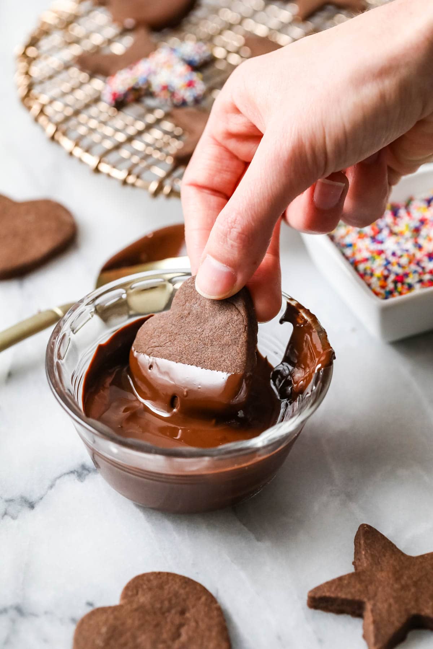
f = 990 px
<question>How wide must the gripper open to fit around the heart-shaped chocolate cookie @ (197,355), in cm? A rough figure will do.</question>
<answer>5 centimeters</answer>
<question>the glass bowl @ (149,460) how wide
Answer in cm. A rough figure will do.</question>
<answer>9 centimeters</answer>
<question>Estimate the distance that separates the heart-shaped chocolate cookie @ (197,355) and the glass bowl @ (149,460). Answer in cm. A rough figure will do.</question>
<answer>5 centimeters</answer>
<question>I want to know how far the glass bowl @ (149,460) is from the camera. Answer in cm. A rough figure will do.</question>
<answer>32 centimeters</answer>
